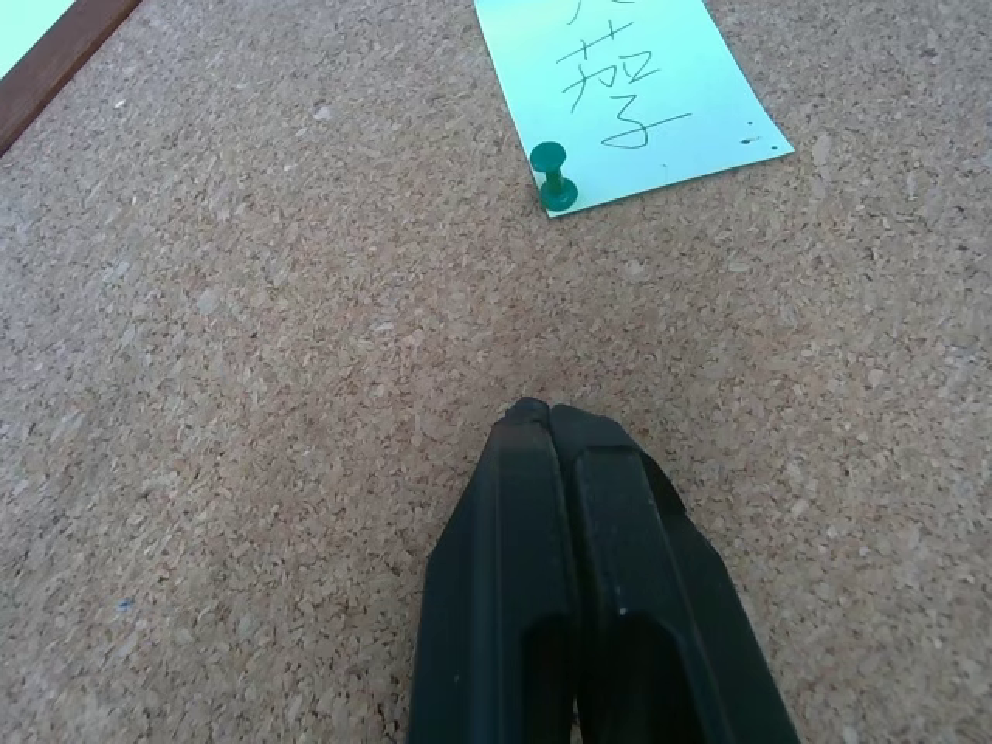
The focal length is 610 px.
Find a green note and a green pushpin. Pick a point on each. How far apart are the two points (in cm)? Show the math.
Green note: at (636, 84), depth ≈ 13.5 cm
Green pushpin: at (560, 192), depth ≈ 12.2 cm
Gap in the image plane ≈ 3.4 cm
Depth gap = 13.5 − 12.2 = 1.3 cm
Straight-line distance = √(gap in the image plane² + depth gap²) = √(3.4² + 1.3²) = 3.6 cm
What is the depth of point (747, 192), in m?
0.120
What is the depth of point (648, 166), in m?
0.125
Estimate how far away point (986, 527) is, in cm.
9.0
